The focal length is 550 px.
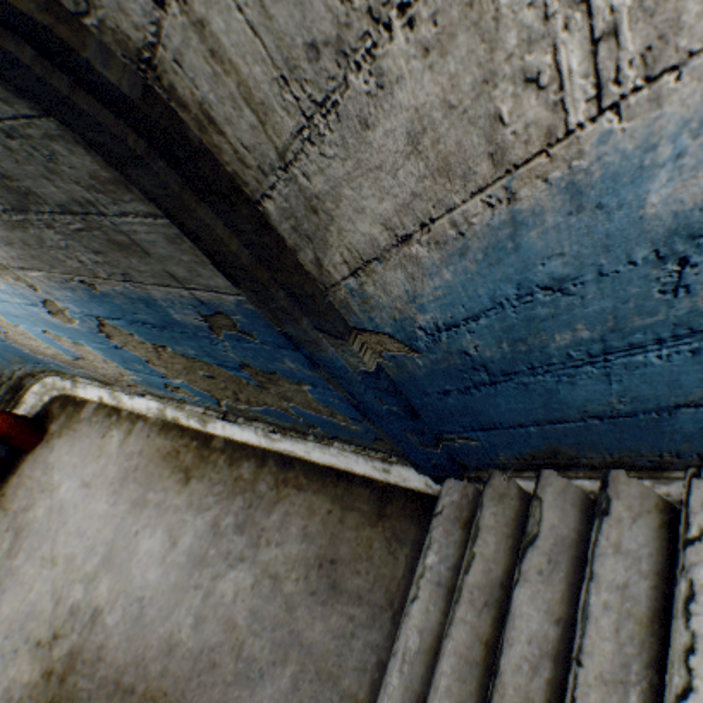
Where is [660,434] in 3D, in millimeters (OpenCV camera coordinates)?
(844, 222, 1432)

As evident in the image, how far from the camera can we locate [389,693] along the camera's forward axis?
2282 mm

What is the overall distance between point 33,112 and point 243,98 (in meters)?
0.55

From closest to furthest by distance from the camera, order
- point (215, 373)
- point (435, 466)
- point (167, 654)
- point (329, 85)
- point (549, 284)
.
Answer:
point (329, 85) → point (549, 284) → point (435, 466) → point (215, 373) → point (167, 654)

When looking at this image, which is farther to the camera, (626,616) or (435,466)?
(435,466)

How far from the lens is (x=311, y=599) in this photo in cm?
283

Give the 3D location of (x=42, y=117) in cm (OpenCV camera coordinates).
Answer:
(-64, -49, 119)

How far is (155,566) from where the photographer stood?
3.31 m

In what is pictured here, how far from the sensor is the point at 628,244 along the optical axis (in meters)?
0.85

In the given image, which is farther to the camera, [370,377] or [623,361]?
[370,377]

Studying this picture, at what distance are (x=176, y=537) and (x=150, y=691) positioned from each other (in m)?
0.71

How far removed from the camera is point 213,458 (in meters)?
3.52

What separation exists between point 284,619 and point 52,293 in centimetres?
183

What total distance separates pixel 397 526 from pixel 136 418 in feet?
6.83

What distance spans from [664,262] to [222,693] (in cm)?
281

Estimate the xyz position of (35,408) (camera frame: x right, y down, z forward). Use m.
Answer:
(-2.28, 0.38, 4.40)

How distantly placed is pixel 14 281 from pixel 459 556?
2224mm

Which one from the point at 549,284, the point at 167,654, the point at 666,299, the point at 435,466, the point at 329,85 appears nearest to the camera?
the point at 329,85

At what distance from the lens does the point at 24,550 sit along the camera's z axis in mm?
3792

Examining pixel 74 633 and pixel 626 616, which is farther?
pixel 74 633

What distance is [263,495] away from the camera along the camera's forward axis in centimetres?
324

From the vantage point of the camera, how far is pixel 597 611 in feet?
5.37

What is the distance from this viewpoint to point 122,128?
1.02 m
